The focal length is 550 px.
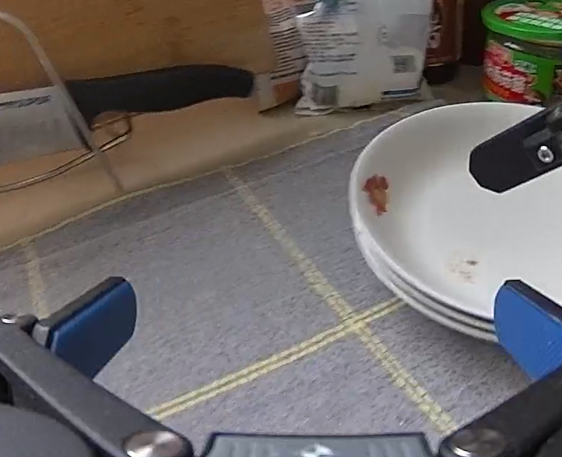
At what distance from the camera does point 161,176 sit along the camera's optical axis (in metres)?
0.386

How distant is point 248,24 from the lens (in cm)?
37.4

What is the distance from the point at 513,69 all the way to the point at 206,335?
296 mm

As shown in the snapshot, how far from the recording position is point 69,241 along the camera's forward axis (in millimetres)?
337

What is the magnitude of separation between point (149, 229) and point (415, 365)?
0.183 metres

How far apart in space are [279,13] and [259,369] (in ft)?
0.953

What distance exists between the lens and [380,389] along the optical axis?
0.788ft

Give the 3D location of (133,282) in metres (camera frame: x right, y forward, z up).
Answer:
(-0.084, 0.307, -0.032)

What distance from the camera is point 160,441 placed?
0.223 ft

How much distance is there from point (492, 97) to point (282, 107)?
17.4 centimetres

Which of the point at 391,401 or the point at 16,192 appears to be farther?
the point at 16,192

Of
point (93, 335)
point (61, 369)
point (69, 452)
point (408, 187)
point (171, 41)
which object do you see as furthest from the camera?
point (171, 41)

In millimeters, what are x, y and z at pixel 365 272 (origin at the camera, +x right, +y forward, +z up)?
(45, 297, -24)

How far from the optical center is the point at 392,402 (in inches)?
9.23

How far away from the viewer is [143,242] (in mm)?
332

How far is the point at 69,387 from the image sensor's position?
0.259 feet

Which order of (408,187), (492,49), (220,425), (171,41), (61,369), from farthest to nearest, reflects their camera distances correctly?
(492,49) > (171,41) > (408,187) > (220,425) > (61,369)

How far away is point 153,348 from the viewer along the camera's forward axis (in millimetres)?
269

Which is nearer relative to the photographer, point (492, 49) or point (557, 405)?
point (557, 405)

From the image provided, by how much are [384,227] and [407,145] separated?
0.066 meters

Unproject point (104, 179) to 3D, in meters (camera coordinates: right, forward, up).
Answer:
(-0.128, 0.387, 0.033)

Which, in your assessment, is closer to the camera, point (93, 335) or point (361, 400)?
point (93, 335)

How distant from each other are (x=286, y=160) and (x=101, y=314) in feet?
0.924
